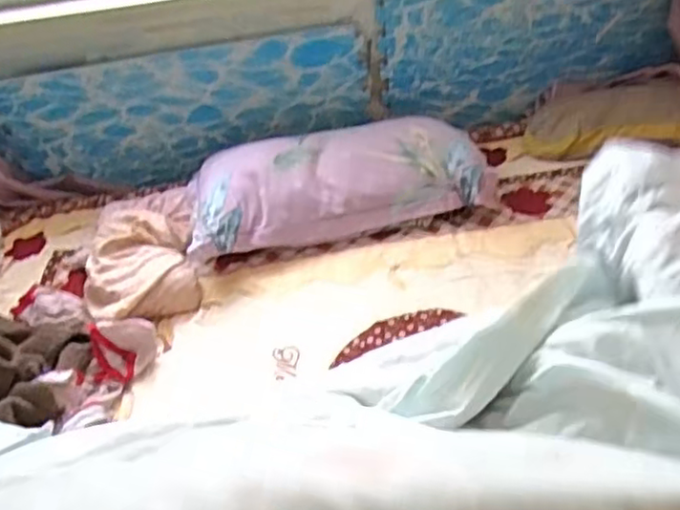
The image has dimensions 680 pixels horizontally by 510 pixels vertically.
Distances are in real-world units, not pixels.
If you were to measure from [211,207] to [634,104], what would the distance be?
3.669 feet

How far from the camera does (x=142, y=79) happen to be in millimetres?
1757

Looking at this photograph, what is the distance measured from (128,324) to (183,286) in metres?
0.15

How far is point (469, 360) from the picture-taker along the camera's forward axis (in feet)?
2.70

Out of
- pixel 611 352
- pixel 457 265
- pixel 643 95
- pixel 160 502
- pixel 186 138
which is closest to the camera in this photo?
pixel 160 502

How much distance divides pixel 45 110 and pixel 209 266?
693 millimetres

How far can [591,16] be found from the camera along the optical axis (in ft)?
5.52

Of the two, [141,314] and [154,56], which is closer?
[141,314]

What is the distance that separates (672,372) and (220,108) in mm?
1453

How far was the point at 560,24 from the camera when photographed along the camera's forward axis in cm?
169.5

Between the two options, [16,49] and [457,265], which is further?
[16,49]

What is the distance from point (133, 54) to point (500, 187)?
1.01m

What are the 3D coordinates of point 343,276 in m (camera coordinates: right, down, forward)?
(0.007, 0.047, 1.440)

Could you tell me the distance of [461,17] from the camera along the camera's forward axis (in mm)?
1685

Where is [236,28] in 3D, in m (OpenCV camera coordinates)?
(-0.294, -0.643, 1.850)

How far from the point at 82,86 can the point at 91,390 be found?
86.0 cm

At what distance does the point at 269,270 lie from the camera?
1511 mm

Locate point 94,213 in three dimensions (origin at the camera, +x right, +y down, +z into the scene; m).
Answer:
(-0.671, -0.113, 1.782)

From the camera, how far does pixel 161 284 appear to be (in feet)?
4.64

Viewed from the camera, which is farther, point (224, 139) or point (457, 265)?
point (224, 139)

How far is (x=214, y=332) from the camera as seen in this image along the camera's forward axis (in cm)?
137.2

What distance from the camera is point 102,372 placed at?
128.3 centimetres

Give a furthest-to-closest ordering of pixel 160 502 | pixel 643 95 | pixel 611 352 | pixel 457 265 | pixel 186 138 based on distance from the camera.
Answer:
pixel 186 138, pixel 643 95, pixel 457 265, pixel 611 352, pixel 160 502
